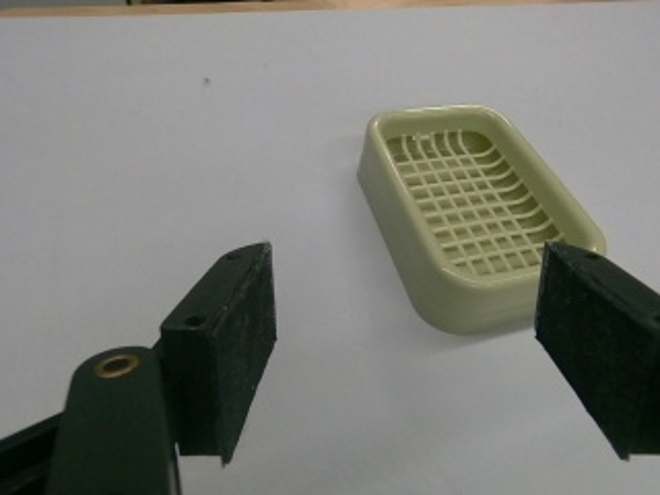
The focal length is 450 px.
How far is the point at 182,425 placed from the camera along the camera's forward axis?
73 mm

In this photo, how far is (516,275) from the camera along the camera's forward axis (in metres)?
0.178

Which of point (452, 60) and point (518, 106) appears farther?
point (452, 60)

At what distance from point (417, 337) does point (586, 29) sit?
39.5 cm

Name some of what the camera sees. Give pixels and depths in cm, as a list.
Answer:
- dish (479,213): 22.6 cm

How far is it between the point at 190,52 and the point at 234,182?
0.480 feet

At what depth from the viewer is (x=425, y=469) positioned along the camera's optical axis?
0.157m

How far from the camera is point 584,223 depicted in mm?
197

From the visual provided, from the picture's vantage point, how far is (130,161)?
254mm

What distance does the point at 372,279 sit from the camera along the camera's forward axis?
21.0 cm

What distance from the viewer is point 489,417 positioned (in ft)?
0.557

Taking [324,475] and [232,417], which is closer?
[232,417]

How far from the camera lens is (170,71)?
315mm

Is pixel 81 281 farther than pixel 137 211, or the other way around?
pixel 137 211

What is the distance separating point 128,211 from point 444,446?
0.597ft

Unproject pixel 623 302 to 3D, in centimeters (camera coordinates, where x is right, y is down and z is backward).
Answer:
(5.1, 0.9, -7.4)

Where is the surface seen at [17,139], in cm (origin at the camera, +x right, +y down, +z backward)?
(-17.3, -6.0, -26.0)

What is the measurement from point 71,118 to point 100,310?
144 mm
